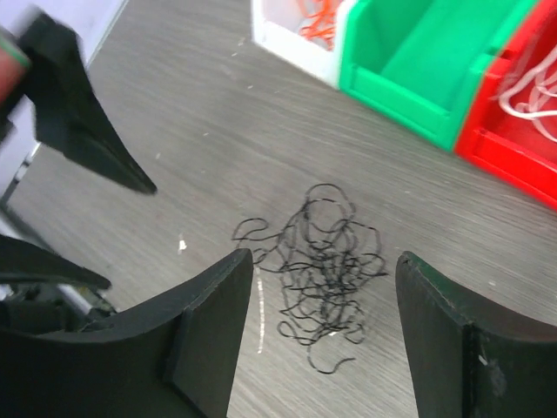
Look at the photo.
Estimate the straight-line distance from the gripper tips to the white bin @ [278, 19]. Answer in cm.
About 32.1 centimeters straight-line.

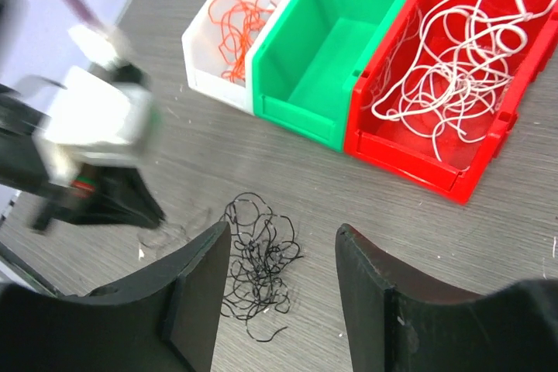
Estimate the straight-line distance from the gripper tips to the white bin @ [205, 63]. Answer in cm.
About 35.7 centimeters straight-line.

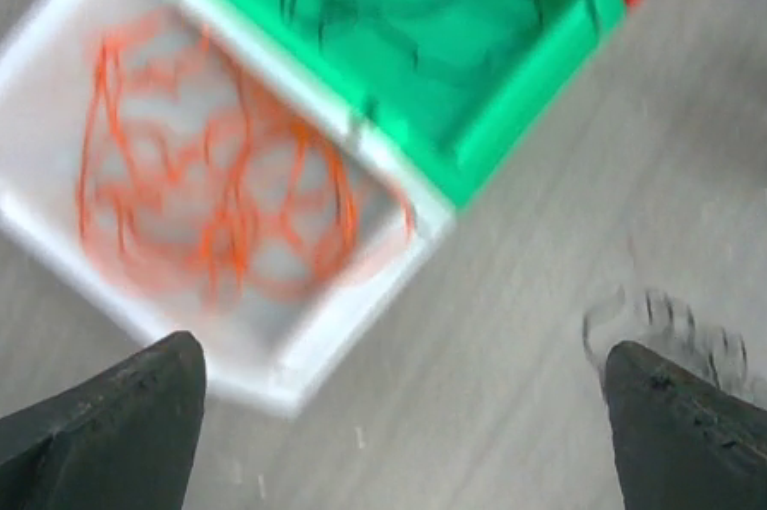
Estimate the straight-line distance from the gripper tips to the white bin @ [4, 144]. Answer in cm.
About 22.7 centimeters straight-line.

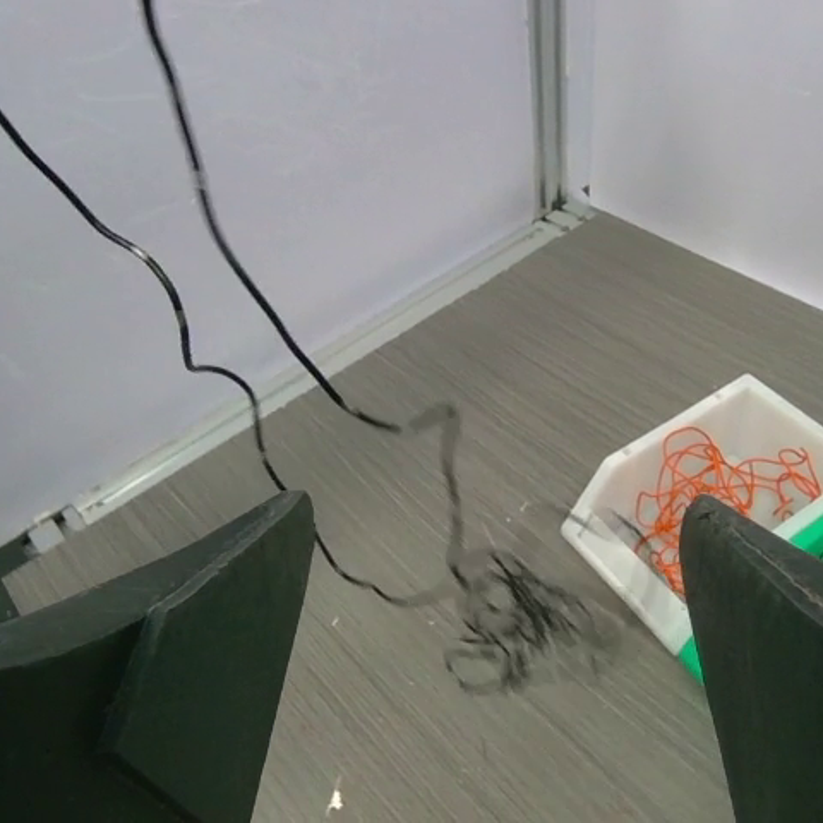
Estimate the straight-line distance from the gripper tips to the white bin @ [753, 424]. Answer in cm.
About 44.6 centimeters straight-line.

